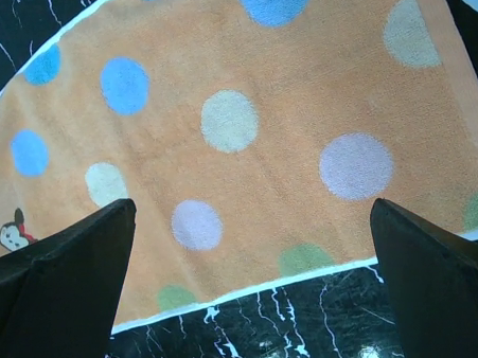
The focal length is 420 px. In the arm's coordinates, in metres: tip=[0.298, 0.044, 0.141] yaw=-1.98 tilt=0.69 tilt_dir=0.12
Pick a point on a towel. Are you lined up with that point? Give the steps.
Towel: at (271, 79)
Spot straight below the gripper: (332, 131)
Gap right in the picture ≈ -0.040 m
Gap up in the picture ≈ 0.031 m
Picture right, in the arm's axes = (cos(yaw), sin(yaw)) = (cos(-1.98), sin(-1.98)) = (-0.398, -0.917)
Picture up, in the arm's axes = (-sin(yaw), cos(yaw)) = (0.917, -0.398)
Move = gap right · picture right + gap up · picture up = -0.040 · (-0.398, -0.917) + 0.031 · (0.917, -0.398) = (0.044, 0.024) m
Target = tip + move = (0.298, 0.044) + (0.044, 0.024) = (0.342, 0.068) m
Distance to move = √(0.044² + 0.024²) = 0.050 m
Lined up (within 0.02 m)? 0.050 ≥ 0.02, so no
